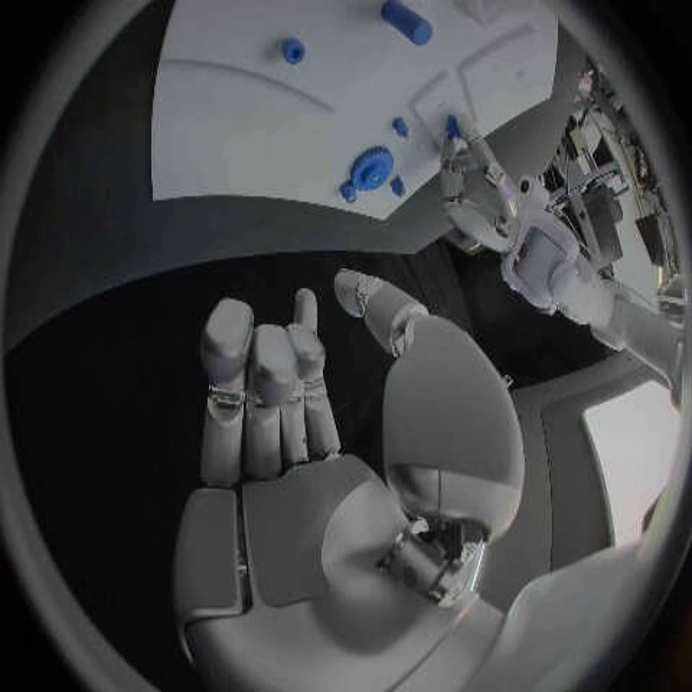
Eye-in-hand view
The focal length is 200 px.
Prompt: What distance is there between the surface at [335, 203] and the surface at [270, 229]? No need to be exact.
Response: 10 cm

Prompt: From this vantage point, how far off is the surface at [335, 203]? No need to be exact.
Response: 27 cm

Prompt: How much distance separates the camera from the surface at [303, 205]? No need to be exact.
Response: 25 cm

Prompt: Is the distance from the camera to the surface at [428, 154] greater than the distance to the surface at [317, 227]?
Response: no

